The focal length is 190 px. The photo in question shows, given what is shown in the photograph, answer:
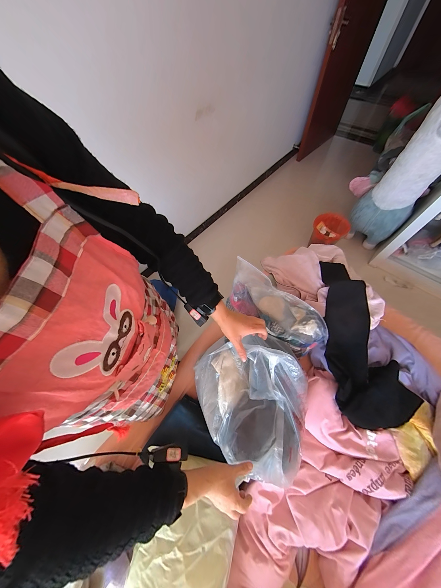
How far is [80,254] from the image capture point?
21.0cm

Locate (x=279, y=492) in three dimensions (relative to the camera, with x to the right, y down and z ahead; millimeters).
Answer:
(172, 578, 544)

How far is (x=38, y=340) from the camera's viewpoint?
178mm

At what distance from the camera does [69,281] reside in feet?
0.644

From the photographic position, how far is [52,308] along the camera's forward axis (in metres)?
0.181

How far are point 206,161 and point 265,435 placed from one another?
1.897 m

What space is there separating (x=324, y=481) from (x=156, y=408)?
1.839 ft

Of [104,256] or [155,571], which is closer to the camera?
[104,256]

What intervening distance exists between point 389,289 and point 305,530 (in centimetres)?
170.8

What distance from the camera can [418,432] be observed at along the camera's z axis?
60.4 centimetres

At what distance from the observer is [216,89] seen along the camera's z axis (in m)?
0.950

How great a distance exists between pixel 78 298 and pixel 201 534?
0.635 m

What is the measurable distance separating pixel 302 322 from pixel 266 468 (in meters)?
0.438

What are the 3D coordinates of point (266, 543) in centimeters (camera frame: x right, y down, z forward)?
(12.1, 65.9, 49.2)

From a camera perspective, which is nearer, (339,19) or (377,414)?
(377,414)

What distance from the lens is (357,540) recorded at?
47.6 centimetres

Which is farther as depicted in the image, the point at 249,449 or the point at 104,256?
the point at 249,449

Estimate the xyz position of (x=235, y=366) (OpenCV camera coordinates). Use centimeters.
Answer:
(5.0, 24.1, 62.5)

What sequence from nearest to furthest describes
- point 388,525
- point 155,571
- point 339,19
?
point 155,571, point 388,525, point 339,19

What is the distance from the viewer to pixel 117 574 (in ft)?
1.489

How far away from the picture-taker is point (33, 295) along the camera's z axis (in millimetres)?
163

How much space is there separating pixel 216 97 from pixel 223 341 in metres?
1.290

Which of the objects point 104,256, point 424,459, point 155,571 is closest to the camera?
point 104,256
